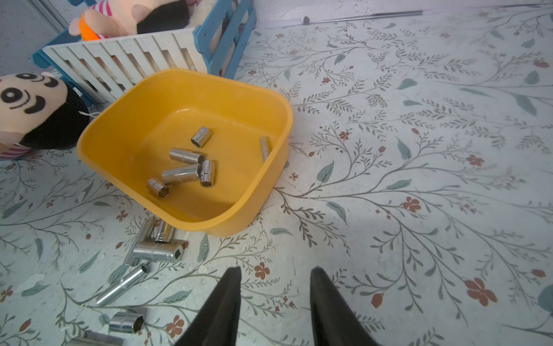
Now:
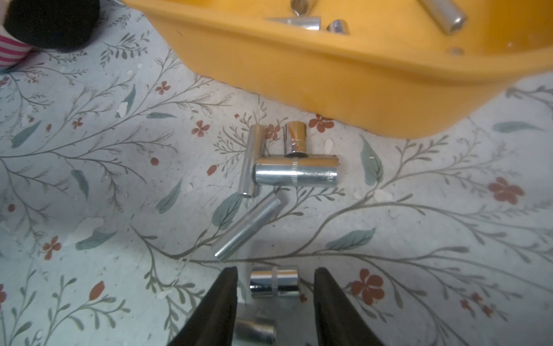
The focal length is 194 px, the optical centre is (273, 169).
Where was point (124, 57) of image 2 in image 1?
hidden
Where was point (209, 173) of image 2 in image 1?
[117, 247]
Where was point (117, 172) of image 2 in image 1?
[63, 242]
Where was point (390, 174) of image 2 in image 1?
[211, 256]
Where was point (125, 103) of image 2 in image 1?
[84, 192]
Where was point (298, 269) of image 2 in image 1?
[143, 314]
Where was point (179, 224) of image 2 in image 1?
[88, 281]
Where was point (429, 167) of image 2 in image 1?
[231, 253]
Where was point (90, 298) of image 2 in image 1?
[19, 330]
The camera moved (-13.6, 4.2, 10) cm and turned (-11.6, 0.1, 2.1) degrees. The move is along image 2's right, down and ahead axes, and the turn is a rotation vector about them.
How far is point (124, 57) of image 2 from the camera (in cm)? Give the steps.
In image 1: hidden, so can't triangulate
Depth by eye: about 20.5 cm
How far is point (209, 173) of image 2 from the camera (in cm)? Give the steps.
In image 1: (117, 247)
Lens distortion: small
Corrected for the turn = (117, 247) rotated by (11.6, -0.1, -2.1) degrees = (128, 210)
Parallax in x = 128 - 209 = -81 px
Pixels from centre = 128 - 273 = -145 px
Depth = (focal length * move right - pixels from centre * move ahead) / parallax = (194 * (-13.6) - (-145) * 10) / (-81) = (-2638.4 - (-1450)) / (-81) = -1188.4 / (-81) = 14.7 cm
